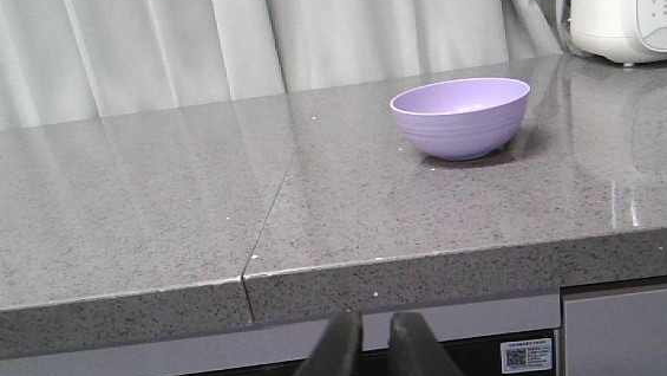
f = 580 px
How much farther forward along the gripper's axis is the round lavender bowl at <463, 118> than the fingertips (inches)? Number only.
15.8

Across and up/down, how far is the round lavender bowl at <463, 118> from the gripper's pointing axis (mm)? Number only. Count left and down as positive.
(-80, 38)

